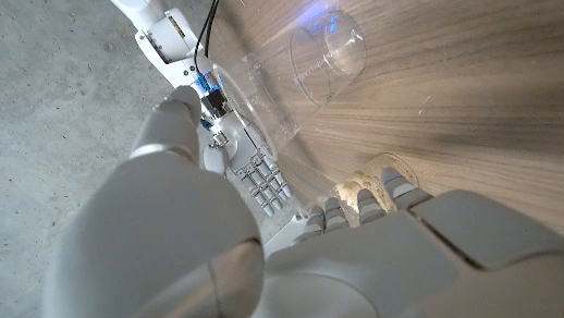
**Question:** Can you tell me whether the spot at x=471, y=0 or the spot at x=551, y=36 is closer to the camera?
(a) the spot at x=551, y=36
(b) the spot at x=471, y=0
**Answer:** a

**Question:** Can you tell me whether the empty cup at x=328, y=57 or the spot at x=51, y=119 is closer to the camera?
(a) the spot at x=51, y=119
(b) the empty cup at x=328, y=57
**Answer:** b

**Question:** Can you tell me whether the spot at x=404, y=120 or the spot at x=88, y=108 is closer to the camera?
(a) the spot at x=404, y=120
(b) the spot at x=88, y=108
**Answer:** a

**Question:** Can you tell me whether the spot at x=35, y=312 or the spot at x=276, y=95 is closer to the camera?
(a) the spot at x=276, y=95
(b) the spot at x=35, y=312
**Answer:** a

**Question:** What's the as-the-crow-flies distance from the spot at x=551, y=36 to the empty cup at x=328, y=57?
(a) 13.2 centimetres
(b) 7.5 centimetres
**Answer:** a

